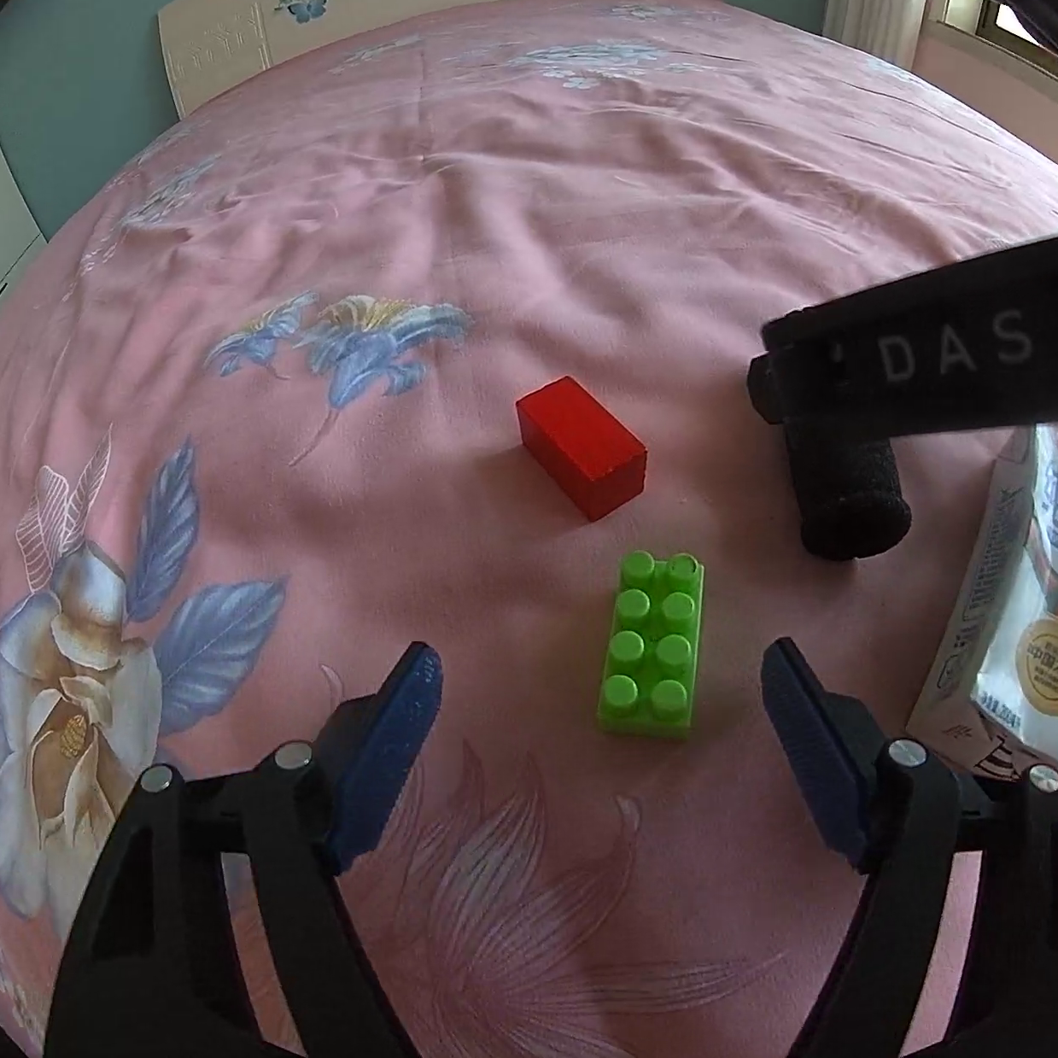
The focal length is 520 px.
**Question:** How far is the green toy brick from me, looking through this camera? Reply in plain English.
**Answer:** Its depth is about 12.0 cm.

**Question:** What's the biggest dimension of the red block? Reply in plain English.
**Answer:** 4.5 cm, roughly.

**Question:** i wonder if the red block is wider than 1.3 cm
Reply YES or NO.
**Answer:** YES

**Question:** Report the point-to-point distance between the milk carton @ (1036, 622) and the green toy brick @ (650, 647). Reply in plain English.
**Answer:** roughly 10.3 cm

